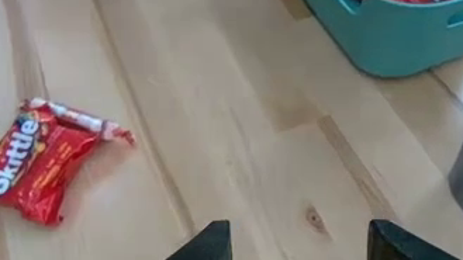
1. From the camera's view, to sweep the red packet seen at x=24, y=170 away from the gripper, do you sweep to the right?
no
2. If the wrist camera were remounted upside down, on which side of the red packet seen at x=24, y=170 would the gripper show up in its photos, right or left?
left
